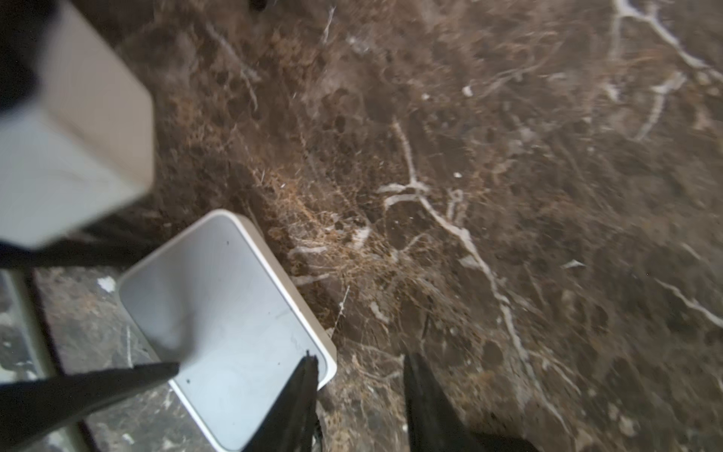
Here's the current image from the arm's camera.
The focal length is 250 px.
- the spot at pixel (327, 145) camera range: 164 mm.
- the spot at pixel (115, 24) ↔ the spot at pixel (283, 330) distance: 200 mm.
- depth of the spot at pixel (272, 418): 65 mm.
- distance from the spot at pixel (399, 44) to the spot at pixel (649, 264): 235 mm.
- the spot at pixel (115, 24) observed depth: 154 mm.
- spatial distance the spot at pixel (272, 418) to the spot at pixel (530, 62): 246 mm.
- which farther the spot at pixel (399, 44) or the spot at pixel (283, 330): The spot at pixel (399, 44).
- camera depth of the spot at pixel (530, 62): 185 mm.
